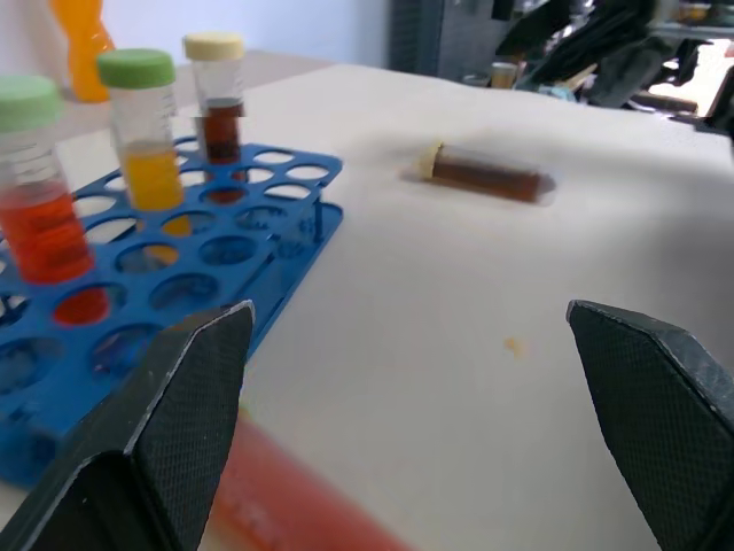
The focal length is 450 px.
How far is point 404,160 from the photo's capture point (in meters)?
0.43

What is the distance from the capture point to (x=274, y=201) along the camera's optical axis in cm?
26.1

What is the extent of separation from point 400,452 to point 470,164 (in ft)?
0.89

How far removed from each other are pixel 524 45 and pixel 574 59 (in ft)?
0.14

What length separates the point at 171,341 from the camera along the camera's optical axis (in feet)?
0.24

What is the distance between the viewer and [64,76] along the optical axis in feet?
1.93

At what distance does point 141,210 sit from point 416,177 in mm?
233

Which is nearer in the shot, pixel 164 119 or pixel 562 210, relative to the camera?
pixel 164 119

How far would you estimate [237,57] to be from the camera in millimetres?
272

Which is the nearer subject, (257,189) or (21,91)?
(21,91)

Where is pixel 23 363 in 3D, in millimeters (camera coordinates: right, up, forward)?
(-132, -33, 168)

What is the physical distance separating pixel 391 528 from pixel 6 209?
0.612 feet

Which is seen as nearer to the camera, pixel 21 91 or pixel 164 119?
pixel 21 91

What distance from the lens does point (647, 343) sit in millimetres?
73

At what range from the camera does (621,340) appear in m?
0.08

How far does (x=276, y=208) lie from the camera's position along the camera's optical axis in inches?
10.04

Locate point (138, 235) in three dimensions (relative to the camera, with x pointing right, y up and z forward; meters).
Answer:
(-0.118, 0.021, 0.227)

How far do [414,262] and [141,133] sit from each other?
16.9cm

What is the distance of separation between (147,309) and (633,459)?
0.17m

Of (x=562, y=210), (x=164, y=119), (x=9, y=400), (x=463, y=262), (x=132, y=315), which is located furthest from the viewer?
(x=562, y=210)

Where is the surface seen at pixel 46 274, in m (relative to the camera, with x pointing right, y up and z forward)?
(-0.138, 0.001, 0.190)

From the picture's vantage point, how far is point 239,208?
252mm

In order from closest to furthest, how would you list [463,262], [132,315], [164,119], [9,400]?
[9,400]
[132,315]
[164,119]
[463,262]
